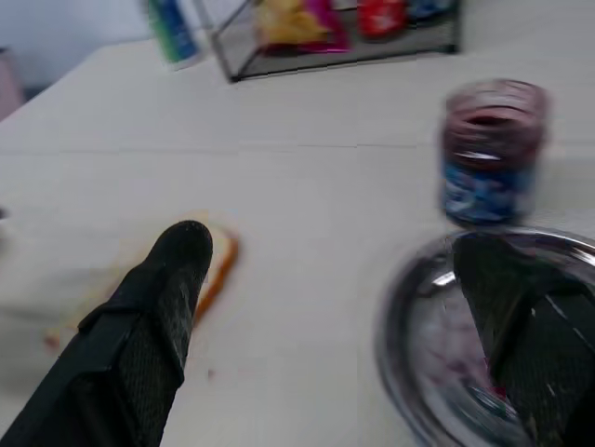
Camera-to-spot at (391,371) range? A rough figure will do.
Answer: 191 mm
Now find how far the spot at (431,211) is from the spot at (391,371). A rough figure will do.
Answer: 125 mm
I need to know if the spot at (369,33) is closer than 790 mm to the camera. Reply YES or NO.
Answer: YES
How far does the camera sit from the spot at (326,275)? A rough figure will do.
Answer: 256 mm
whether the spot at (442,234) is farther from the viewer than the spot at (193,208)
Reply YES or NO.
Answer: NO
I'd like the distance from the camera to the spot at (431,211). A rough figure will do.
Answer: 268 mm
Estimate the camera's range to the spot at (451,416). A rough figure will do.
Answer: 173 mm
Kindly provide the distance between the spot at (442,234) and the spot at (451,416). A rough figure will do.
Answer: 117 mm
